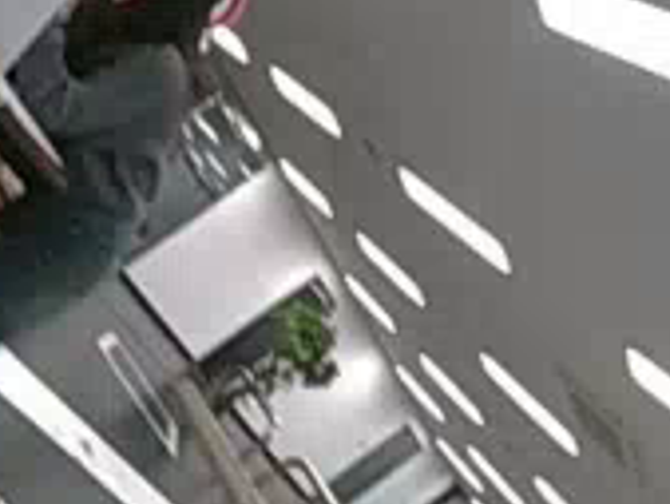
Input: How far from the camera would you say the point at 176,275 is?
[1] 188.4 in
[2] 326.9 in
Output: 2
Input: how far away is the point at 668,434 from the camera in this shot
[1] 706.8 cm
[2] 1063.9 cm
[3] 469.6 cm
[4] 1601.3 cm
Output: 3
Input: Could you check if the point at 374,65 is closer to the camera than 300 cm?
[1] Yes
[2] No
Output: 2
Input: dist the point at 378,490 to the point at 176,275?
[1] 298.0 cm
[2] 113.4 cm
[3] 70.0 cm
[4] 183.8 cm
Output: 1
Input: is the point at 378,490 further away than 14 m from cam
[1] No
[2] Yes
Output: 1
